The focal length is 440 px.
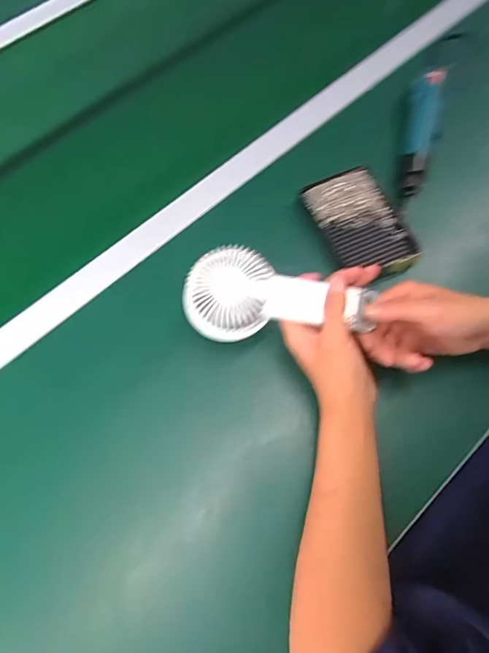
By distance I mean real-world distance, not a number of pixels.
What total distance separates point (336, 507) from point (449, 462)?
144mm

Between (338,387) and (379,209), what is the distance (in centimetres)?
24.5

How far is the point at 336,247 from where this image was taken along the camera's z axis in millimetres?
517

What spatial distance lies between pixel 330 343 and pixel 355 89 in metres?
0.43

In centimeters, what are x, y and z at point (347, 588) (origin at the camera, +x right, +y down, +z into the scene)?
(7.9, 20.3, 33.7)

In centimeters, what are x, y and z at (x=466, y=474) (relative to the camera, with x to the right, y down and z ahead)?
(21.7, 14.5, 42.7)

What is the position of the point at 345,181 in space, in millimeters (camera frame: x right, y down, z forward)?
(122, -174, 524)

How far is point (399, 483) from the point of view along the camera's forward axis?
432 millimetres

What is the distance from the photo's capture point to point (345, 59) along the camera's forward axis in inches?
42.26

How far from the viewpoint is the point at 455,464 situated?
0.43 m

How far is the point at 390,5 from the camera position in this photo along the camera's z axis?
1.03 m

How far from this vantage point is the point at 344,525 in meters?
0.36

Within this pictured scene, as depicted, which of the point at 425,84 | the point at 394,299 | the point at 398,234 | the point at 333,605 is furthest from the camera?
the point at 425,84

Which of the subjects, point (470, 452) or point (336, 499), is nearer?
point (336, 499)

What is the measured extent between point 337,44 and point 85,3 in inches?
22.40

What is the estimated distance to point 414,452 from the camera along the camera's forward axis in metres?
0.44

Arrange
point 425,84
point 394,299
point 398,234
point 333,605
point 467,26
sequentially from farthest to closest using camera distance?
point 467,26
point 425,84
point 398,234
point 394,299
point 333,605

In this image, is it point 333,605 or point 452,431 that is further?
point 452,431

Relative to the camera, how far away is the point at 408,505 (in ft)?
1.38

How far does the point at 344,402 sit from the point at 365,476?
0.07 metres

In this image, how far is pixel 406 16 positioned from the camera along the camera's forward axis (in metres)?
1.12

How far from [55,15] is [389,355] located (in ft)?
2.38

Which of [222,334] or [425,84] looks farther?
[425,84]
